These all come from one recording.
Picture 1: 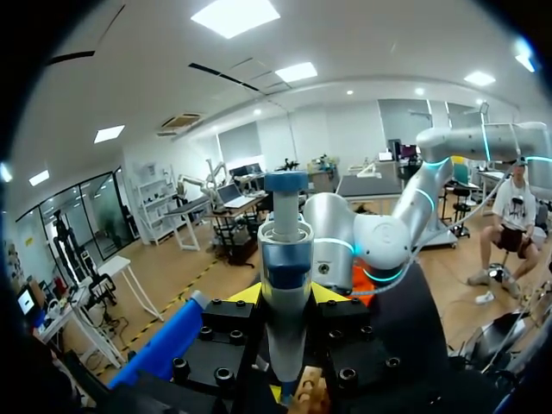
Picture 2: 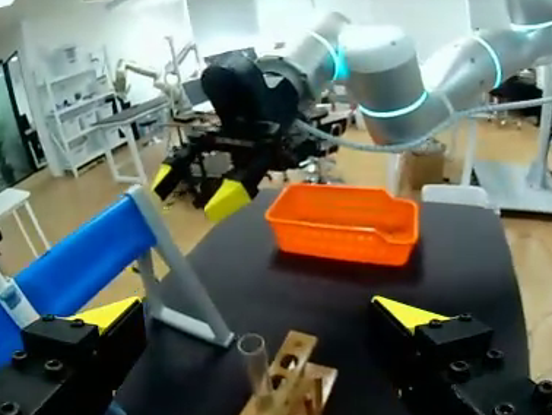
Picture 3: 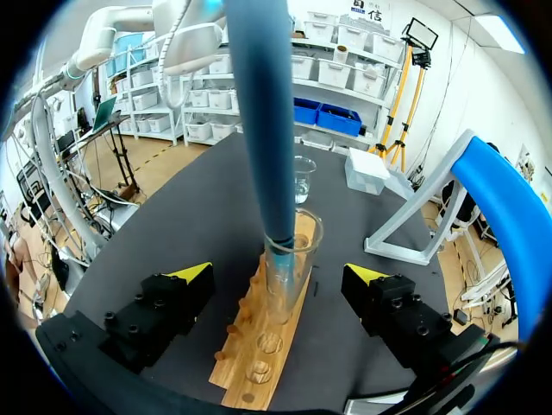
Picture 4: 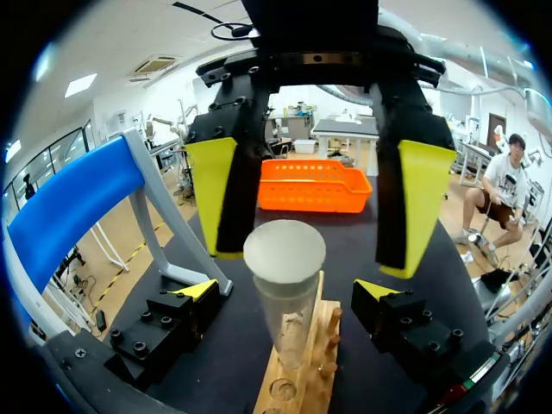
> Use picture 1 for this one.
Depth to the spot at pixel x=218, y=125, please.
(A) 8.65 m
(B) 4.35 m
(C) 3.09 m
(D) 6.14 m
B
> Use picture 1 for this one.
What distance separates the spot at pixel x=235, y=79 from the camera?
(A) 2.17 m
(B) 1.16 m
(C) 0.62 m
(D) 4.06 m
A
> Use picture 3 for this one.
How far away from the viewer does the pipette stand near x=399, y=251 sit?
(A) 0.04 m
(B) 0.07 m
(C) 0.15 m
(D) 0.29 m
D
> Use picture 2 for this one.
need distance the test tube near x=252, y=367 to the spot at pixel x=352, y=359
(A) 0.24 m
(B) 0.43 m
A
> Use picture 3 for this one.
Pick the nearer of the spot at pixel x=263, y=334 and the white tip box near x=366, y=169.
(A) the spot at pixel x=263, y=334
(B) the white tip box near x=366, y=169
A
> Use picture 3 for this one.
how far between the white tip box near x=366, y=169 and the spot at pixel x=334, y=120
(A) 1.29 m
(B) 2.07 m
A
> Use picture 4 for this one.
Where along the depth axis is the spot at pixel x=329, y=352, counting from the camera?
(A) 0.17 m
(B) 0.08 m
A
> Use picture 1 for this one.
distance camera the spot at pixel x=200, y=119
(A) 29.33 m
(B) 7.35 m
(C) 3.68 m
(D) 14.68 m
C
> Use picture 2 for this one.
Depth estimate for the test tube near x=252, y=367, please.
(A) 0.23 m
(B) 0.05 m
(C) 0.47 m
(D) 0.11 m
A
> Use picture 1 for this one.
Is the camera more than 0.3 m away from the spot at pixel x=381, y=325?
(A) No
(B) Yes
B
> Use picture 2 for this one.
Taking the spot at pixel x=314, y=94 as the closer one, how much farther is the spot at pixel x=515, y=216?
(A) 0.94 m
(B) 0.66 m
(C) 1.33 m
C
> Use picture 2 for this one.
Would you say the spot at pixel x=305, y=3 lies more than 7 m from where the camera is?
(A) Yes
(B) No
B
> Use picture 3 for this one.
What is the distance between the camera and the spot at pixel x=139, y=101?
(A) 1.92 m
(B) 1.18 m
A
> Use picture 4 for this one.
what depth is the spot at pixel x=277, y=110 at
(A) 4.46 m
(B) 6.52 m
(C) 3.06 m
A
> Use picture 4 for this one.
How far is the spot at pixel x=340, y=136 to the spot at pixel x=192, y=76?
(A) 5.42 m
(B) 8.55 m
A
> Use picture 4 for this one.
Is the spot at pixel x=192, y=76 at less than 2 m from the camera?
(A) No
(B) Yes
A
